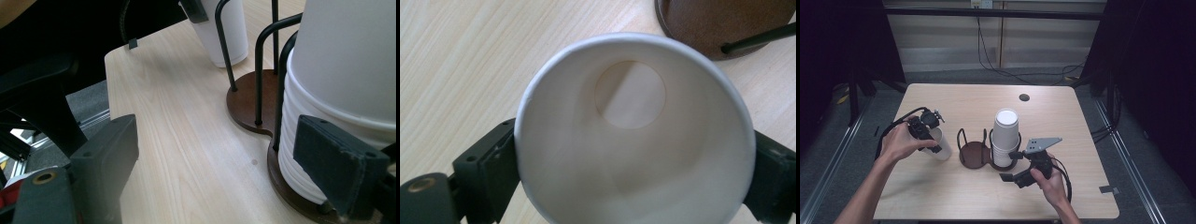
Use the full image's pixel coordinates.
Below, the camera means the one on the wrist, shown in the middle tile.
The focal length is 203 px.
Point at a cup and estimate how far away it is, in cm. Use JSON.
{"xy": [633, 135], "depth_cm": 15.9}
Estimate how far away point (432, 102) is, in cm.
20.1
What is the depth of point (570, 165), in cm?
9.7
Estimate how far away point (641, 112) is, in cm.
17.0
